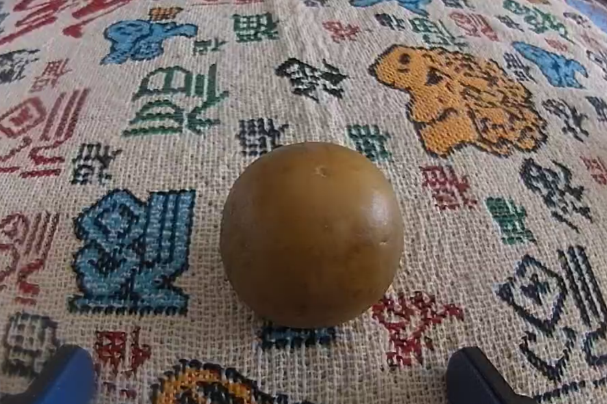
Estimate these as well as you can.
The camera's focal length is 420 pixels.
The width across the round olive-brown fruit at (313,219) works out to 4.4 centimetres.
